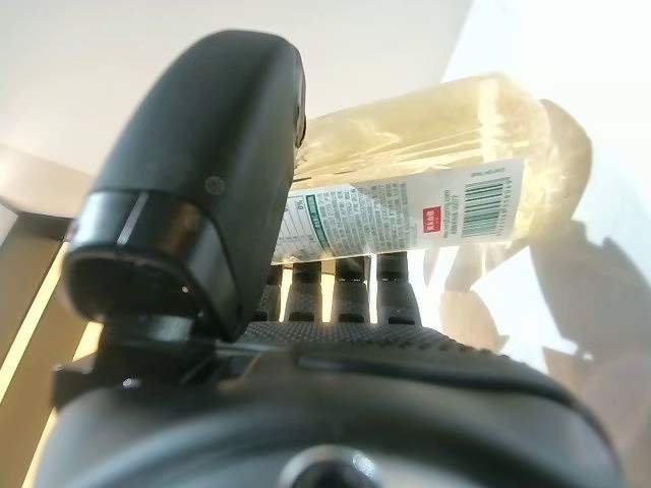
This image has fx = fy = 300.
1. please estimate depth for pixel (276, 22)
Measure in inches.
Its depth is about 9.8 in.
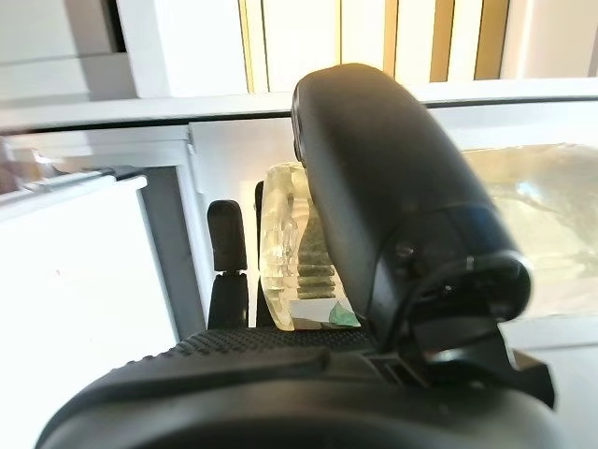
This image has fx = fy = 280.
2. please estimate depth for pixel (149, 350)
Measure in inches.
Its depth is about 22.8 in.
